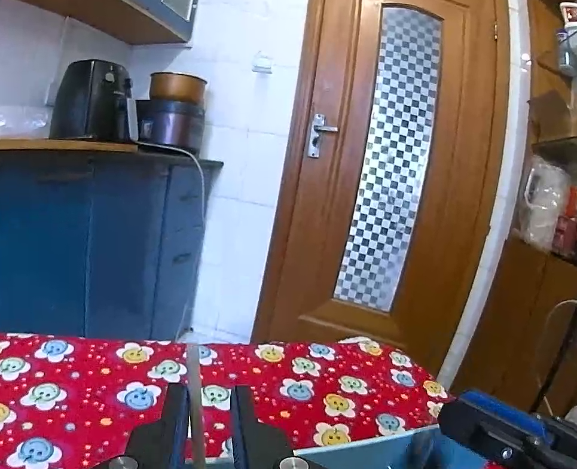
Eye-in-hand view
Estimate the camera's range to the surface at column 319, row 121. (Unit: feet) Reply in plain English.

4.7 feet or so.

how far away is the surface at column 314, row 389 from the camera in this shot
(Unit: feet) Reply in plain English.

The depth is 1.2 feet.

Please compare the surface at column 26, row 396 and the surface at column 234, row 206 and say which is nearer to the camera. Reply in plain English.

It looks like the surface at column 26, row 396 is nearer.

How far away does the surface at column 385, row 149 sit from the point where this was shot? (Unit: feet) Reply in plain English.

Around 4.6 feet.

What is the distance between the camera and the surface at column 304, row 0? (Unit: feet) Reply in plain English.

That's 4.5 feet.

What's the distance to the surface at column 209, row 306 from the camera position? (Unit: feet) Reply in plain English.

Close to 5.3 feet.

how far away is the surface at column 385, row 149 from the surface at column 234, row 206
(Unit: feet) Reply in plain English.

Best guess: 2.2 feet.

